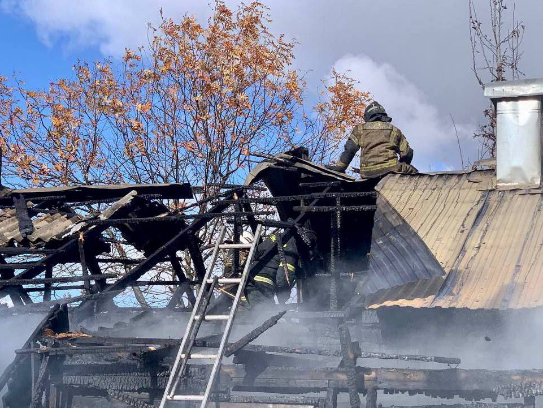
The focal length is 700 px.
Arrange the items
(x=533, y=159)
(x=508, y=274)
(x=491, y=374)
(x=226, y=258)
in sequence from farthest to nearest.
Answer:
(x=226, y=258), (x=533, y=159), (x=508, y=274), (x=491, y=374)

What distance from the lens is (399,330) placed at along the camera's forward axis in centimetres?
1055

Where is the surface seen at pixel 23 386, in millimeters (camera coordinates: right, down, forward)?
(-3036, 2227, 8533)

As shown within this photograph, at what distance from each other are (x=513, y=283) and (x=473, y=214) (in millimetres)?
2055

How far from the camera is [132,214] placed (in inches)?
413

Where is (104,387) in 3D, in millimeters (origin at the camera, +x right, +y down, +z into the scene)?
(-2053, 2247, 8577)

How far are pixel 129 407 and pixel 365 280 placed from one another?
3.59m

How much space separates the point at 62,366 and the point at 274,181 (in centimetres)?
439

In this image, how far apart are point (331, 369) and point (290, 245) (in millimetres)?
3731

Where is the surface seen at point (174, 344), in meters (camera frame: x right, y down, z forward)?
(-1.20, 1.73, 8.61)

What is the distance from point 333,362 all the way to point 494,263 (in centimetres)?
266

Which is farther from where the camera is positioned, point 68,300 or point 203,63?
point 203,63

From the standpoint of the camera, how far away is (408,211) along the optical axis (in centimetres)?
1100

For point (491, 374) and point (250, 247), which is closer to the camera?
point (491, 374)

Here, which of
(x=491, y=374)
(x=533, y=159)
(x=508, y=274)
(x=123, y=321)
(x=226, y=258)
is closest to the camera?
(x=491, y=374)

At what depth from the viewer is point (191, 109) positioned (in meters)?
17.6

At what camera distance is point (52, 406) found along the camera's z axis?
8.58 m

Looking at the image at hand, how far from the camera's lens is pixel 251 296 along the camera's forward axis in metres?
11.3

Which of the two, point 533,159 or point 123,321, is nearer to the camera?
point 533,159

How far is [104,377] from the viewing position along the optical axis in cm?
859

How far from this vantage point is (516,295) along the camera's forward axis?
27.6 ft

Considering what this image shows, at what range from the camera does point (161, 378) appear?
851 centimetres

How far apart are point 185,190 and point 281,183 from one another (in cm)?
164
